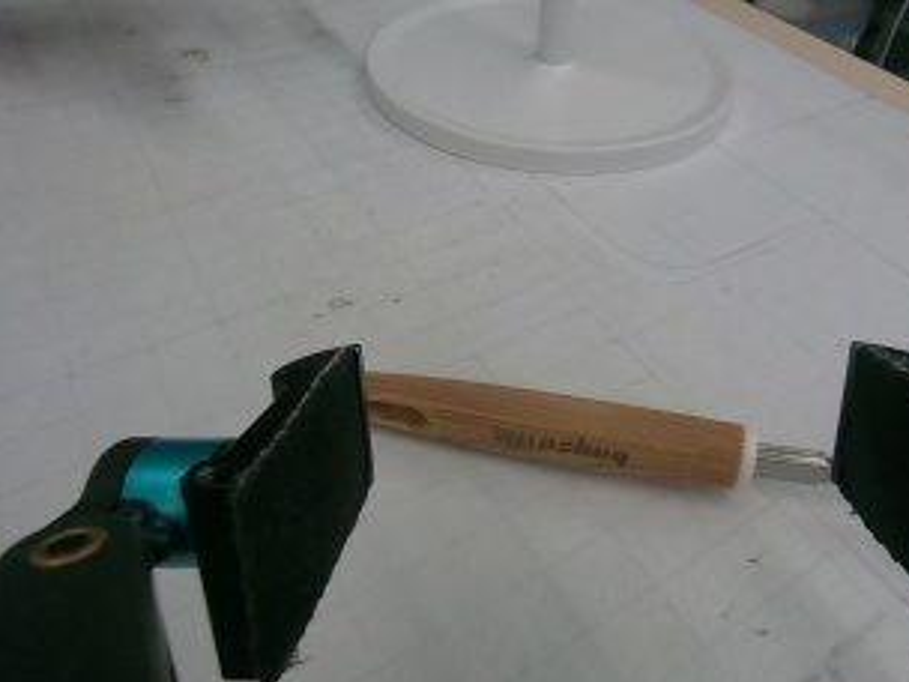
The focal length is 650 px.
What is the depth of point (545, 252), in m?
0.262
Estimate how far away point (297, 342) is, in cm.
22.0
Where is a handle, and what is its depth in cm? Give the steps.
Position in the image: (551, 429)
Opposite edges: (553, 463), (562, 395)
Apparent size = √((562 − 553)² + (463 − 395)²) = 69 px
True size ≈ 2.0 cm
Distance from the camera = focal length × true size ÷ apparent size = 650 × 2.0 ÷ 69 = 18.8 cm
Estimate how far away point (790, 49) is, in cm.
42.5
